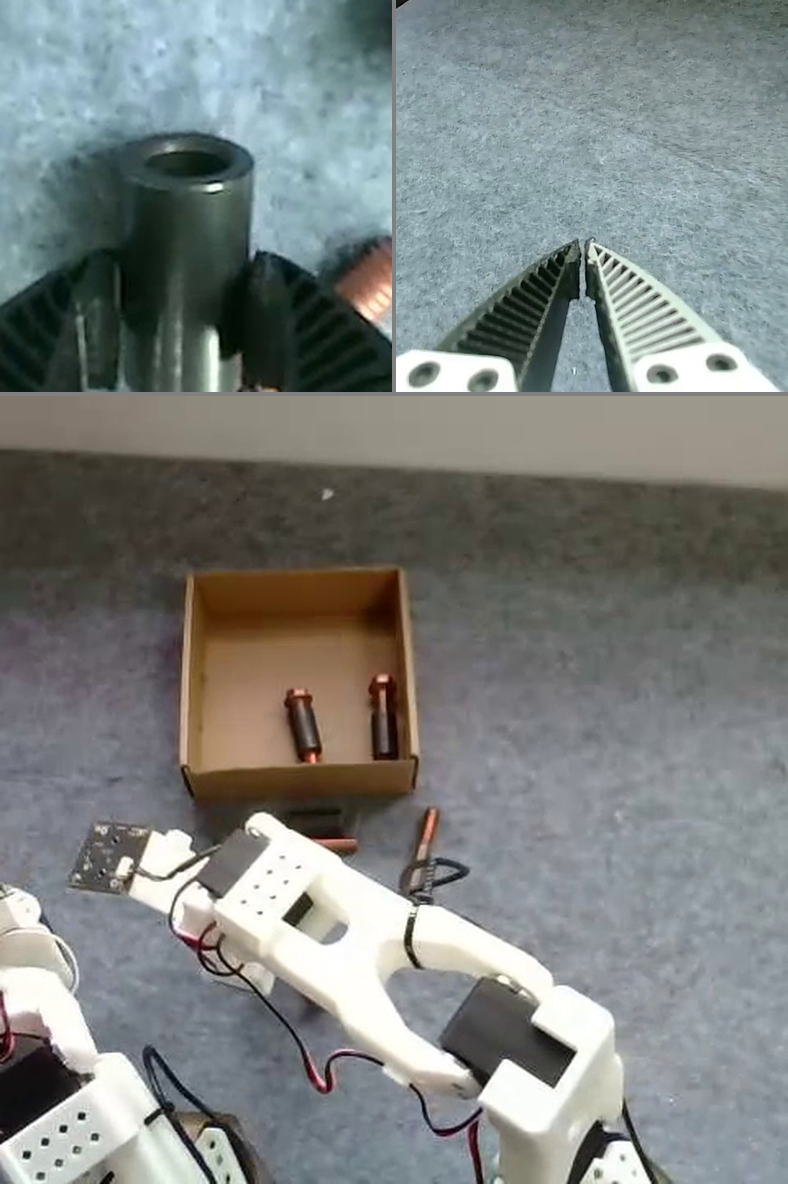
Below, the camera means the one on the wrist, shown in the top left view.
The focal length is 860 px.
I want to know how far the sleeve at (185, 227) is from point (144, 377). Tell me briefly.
I get 2.4 cm.
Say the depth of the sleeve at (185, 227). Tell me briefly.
Somewhere near 10.7 cm.
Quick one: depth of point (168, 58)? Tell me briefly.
Around 11.6 cm.
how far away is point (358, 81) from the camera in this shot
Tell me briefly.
Around 11.8 cm.
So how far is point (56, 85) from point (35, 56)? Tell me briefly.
Roughly 0.5 cm in a straight line.
